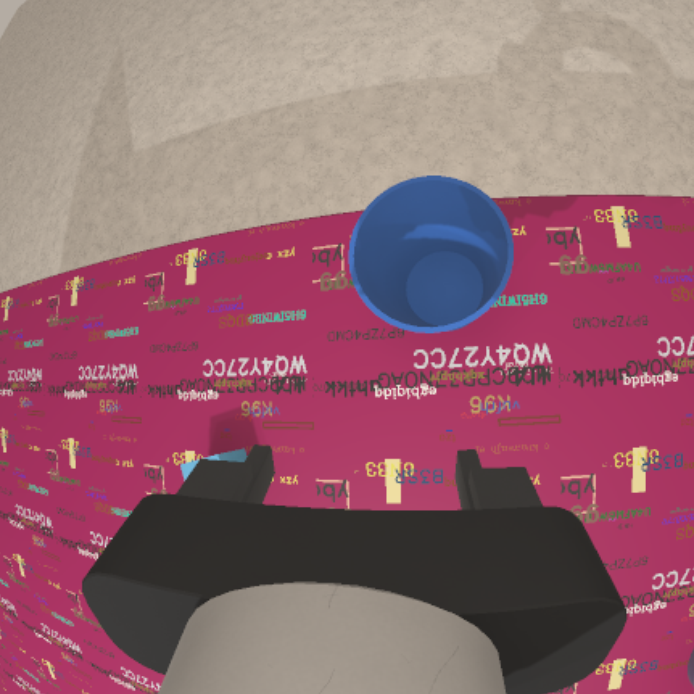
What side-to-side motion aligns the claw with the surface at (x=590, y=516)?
150 mm to the right
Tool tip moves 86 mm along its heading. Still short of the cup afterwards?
yes
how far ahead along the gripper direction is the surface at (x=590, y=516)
about 98 mm
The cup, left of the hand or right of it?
right
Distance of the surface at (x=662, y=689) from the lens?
about 242 mm
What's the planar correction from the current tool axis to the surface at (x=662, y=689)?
239 mm to the right, 271 mm down
